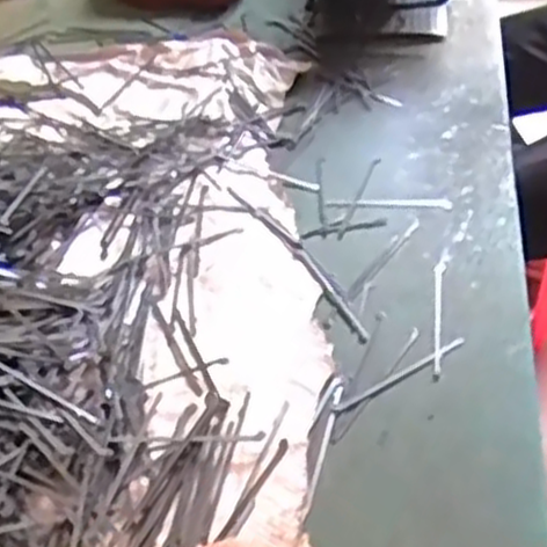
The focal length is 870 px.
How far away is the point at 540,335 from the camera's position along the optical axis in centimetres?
129.5

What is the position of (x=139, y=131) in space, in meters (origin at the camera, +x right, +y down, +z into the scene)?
(-0.132, -0.141, 0.867)

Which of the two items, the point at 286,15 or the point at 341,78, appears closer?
the point at 341,78

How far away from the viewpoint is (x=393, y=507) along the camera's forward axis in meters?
0.530

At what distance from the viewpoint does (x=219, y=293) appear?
687mm

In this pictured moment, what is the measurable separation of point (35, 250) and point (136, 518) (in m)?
0.278

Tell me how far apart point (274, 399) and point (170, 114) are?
1.270 feet

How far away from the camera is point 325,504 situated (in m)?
0.536

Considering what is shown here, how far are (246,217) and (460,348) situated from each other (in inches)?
9.12

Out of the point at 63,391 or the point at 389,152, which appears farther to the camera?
the point at 389,152

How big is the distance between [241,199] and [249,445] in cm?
26.7

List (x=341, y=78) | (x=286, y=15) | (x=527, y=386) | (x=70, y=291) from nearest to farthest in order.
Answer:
(x=527, y=386) < (x=70, y=291) < (x=341, y=78) < (x=286, y=15)

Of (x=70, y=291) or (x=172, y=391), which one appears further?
(x=70, y=291)

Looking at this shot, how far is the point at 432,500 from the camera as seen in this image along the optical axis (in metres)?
0.529

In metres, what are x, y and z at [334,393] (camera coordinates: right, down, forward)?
(0.042, 0.082, 0.599)

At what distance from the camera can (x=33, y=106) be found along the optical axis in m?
0.931

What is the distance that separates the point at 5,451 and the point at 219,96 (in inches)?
17.70

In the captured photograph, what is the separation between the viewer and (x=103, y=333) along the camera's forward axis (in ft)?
2.152

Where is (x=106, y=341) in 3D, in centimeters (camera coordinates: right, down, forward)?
(-12.1, 4.9, 65.0)

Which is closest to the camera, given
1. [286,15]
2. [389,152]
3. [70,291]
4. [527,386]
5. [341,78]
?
[527,386]

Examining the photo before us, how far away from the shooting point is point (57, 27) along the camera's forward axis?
1.066 meters

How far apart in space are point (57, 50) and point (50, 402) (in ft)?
1.745

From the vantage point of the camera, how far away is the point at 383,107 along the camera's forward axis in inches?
34.07
